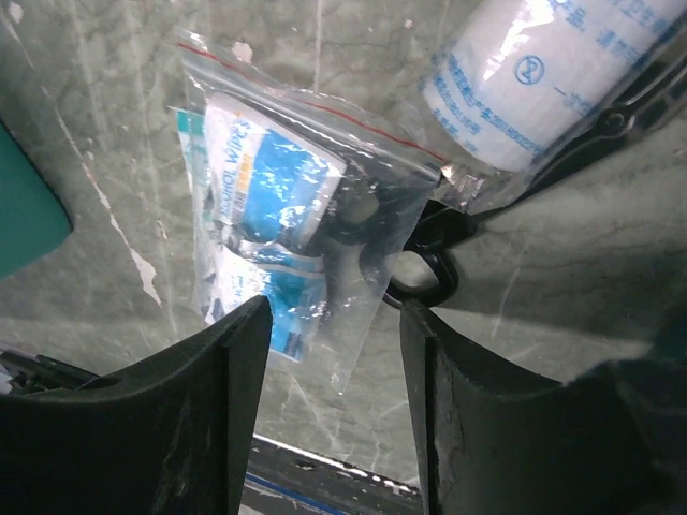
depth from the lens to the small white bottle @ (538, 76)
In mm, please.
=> The depth is 75 mm.
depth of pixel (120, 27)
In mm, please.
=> The depth is 148 mm.
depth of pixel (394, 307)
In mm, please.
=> The depth is 158 mm.
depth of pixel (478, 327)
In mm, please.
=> The depth is 150 mm.
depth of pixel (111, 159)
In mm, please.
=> The depth is 193 mm.
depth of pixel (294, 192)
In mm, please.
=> The depth is 136 mm.
